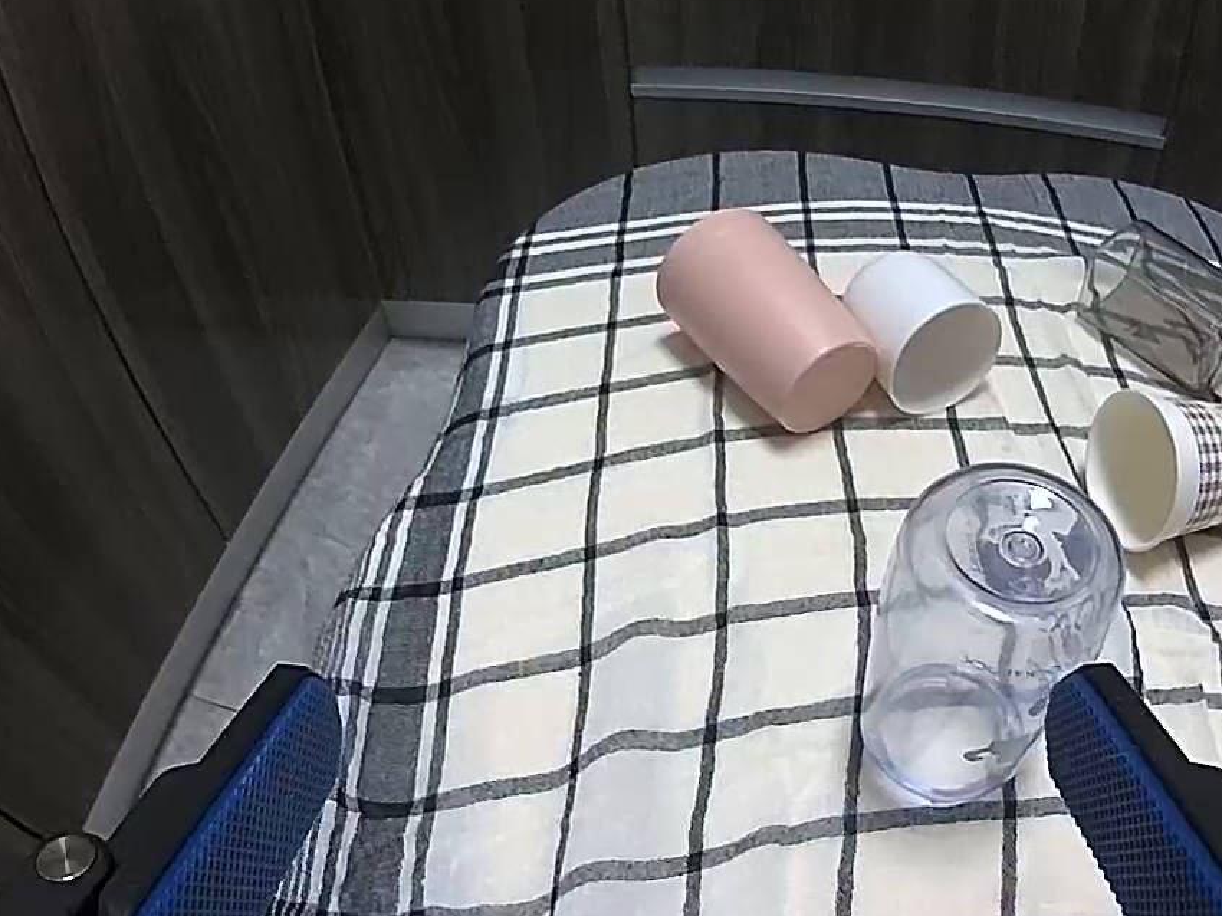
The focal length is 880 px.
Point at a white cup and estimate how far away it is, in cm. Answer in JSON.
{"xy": [925, 331], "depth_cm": 40.7}
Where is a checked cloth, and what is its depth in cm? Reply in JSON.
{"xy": [705, 889], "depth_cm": 27.5}
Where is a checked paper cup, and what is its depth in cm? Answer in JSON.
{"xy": [1191, 465], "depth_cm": 33.3}
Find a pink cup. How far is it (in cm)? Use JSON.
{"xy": [759, 342], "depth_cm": 41.4}
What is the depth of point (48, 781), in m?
0.586
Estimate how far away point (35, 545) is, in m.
0.587
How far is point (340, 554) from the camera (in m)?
0.986
